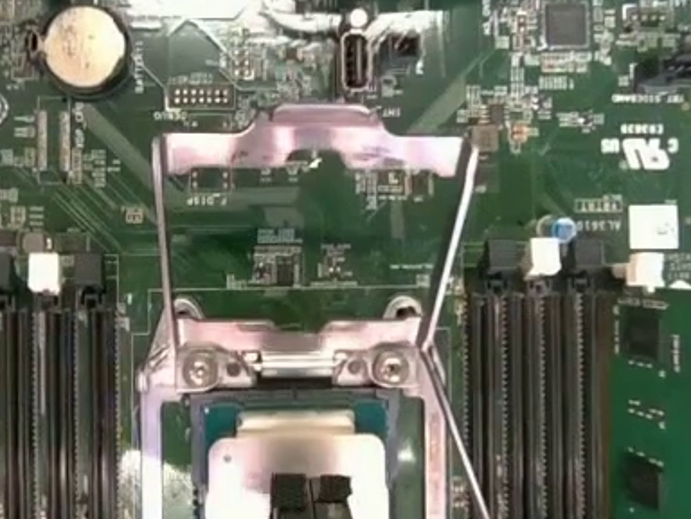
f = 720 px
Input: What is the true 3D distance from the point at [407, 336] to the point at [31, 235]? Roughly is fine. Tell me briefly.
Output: Straight-line distance, the point at [407, 336] to the point at [31, 235]: 96mm.
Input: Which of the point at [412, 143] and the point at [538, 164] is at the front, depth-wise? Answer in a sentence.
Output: When the point at [412, 143] and the point at [538, 164] are compared by distance to the camera, the closer is the point at [412, 143].
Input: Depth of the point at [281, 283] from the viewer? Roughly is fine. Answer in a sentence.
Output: From the lens, the point at [281, 283] is about 179mm away.
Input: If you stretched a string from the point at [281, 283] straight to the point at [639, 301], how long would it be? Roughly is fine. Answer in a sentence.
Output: From the point at [281, 283] to the point at [639, 301] it is 84mm.
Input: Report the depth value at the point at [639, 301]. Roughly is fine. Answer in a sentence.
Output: Looking through the camera, the point at [639, 301] is about 174mm away.
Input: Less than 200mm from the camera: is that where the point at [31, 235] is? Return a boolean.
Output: true
